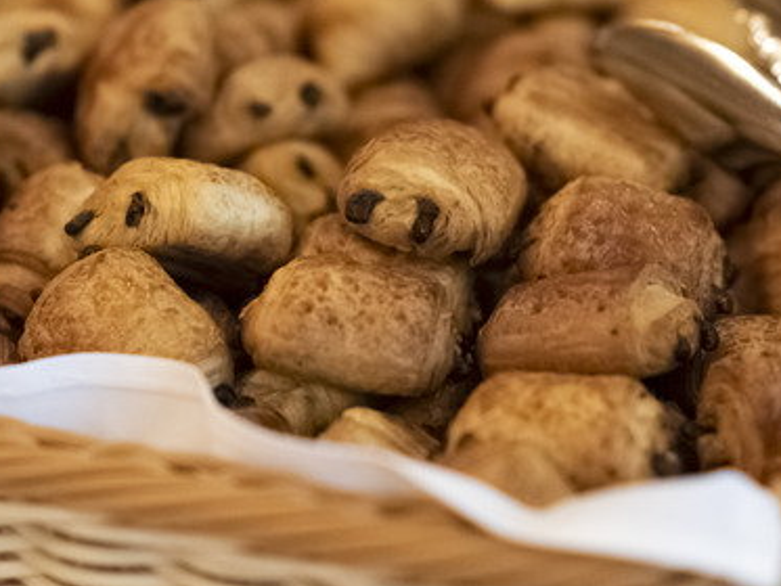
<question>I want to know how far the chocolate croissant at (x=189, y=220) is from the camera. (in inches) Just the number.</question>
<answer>23.5</answer>
